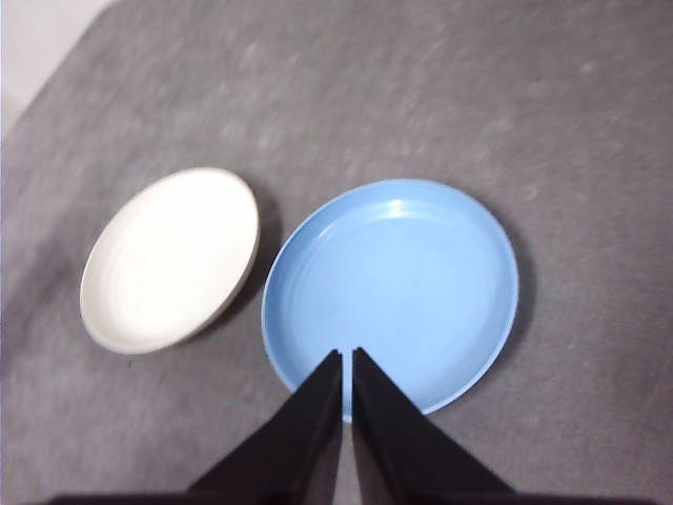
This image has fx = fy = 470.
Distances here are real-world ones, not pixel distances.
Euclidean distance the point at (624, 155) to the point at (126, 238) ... 47.6 centimetres
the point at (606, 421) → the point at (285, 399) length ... 22.1 centimetres
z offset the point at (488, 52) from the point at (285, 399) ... 10.7 centimetres
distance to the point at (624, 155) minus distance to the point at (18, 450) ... -7.0 centimetres
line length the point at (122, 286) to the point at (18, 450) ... 17.4 centimetres
